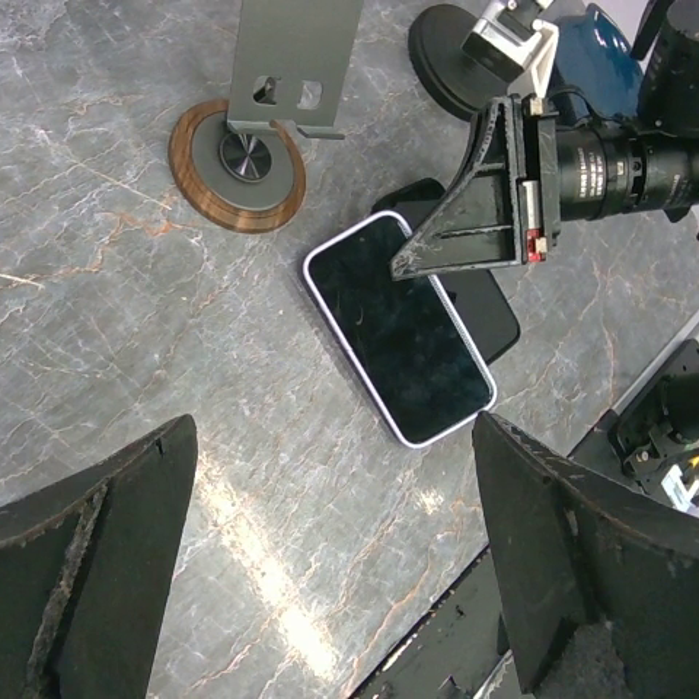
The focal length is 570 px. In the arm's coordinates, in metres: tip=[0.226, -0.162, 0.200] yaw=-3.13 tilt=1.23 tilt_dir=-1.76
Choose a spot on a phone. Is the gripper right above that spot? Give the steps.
Phone: pixel (401, 334)
Where the gripper would land: (167, 477)
Offset right in the image ~ 0.151 m
Offset up in the image ~ 0.102 m
Image right, in the arm's axes = (cos(yaw), sin(yaw)) = (cos(-3.13), sin(-3.13)) = (-1.000, -0.012)
Image up, in the arm's axes = (-sin(yaw), cos(yaw)) = (0.012, -1.000)
Move = offset right * image right + offset up * image up = 0.151 * (-1.000, -0.012) + 0.102 * (0.012, -1.000) = (-0.150, -0.104) m
Target = tip + move = (0.226, -0.162) + (-0.150, -0.104) = (0.076, -0.266) m
Length of the move = sqrt((-0.150)**2 + (-0.104)**2) = 0.183 m
Lined up (within 0.02 m)? 0.183 >= 0.02, so no
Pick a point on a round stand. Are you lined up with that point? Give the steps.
Round stand: pixel (242, 181)
Where the gripper would land: (167, 477)
Offset right in the image ~ 0.029 m
Offset up in the image ~ 0.186 m
Image right, in the arm's axes = (cos(yaw), sin(yaw)) = (cos(-3.13), sin(-3.13)) = (-1.000, -0.012)
Image up, in the arm's axes = (-sin(yaw), cos(yaw)) = (0.012, -1.000)
Move = offset right * image right + offset up * image up = 0.029 * (-1.000, -0.012) + 0.186 * (0.012, -1.000) = (-0.027, -0.186) m
Target = tip + move = (0.226, -0.162) + (-0.027, -0.186) = (0.199, -0.348) m
Length of the move = sqrt((-0.027)**2 + (-0.186)**2) = 0.188 m
Lined up (within 0.02 m)? 0.188 >= 0.02, so no
